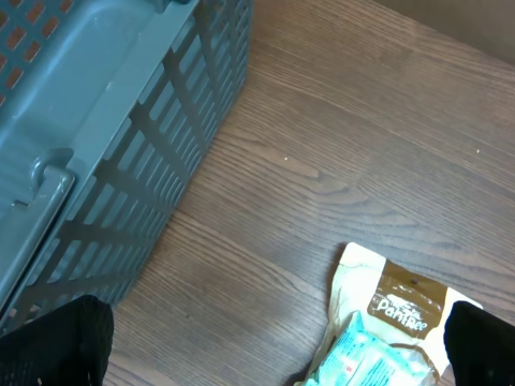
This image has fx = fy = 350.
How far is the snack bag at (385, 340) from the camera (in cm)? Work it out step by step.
Physical size: about 12.8 cm
Edge pixels: (329, 314), (445, 368)
Size in the image = sqrt((445 - 329)^2 + (368 - 314)^2) = 128 px
Depth = focal length * physical size / size in the image = 350 * 12.8 / 128 = 35.0 cm
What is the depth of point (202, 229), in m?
0.408
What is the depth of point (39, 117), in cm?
41.0
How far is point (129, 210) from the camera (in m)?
0.246
